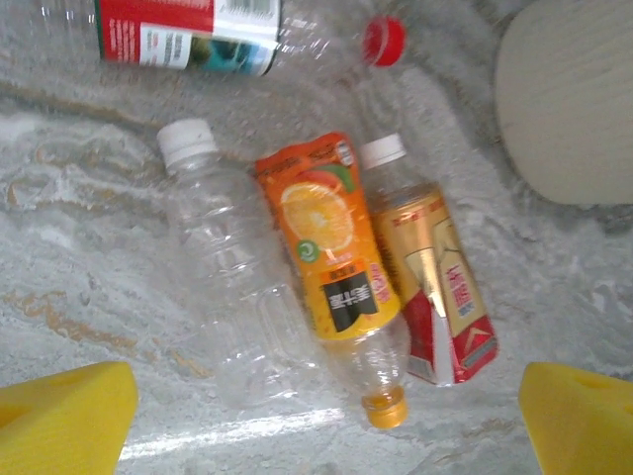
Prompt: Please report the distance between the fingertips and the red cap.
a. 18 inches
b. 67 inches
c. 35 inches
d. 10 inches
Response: d. 10 inches

